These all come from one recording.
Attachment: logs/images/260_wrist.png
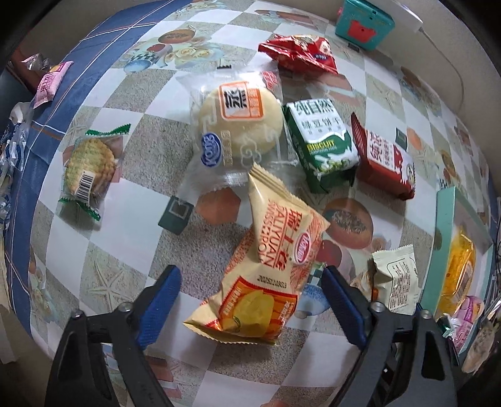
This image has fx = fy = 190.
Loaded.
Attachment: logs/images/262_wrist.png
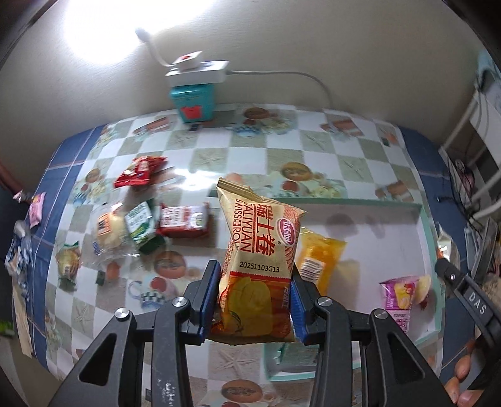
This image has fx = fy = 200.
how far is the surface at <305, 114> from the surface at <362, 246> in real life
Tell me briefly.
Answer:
About 296 mm apart.
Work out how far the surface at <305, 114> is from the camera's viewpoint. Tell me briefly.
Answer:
It's roughly 384 mm from the lens.
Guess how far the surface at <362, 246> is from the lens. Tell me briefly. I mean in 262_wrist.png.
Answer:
Close to 245 mm.
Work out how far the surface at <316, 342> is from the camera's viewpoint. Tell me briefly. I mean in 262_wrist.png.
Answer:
Depth: 61 mm.
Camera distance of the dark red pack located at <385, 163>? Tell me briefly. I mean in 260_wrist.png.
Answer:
Its depth is about 122 mm.
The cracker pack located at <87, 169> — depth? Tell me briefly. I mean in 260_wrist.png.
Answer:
The camera is 108 mm from the cracker pack located at <87, 169>.
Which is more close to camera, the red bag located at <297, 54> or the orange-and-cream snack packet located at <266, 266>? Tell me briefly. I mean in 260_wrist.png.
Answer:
The closer one is the orange-and-cream snack packet.
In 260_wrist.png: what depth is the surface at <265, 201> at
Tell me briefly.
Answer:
The camera is 99 mm from the surface at <265, 201>.
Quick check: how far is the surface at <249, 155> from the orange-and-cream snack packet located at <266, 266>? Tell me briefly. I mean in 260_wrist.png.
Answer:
Somewhere around 61 mm.
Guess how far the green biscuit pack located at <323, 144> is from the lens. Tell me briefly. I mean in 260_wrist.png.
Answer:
Around 119 mm.
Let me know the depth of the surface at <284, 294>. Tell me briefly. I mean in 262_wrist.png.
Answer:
About 91 mm from the camera.
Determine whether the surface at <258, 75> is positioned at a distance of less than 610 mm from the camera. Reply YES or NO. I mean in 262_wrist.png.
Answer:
YES.
